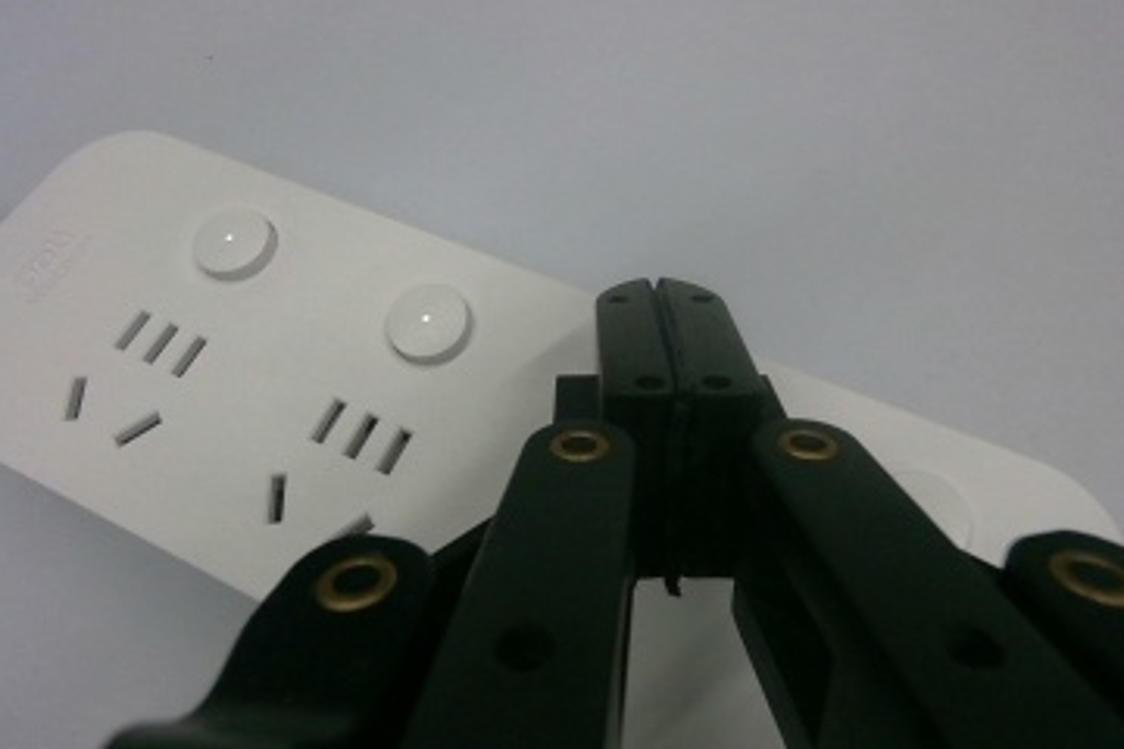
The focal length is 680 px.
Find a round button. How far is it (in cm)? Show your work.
Pixel: (235, 238)
Edge pixels: (195, 244), (276, 244)
Size in the image = 276 − 195 = 81 px
Real size ≈ 1.5 cm
Depth = focal length × real size ÷ size in the image = 680 × 1.5 ÷ 81 = 12.6 cm
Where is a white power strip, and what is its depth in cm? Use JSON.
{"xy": [251, 366], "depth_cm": 11.4}
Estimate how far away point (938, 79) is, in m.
0.178
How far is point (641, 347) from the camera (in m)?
0.092
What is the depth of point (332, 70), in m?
0.187
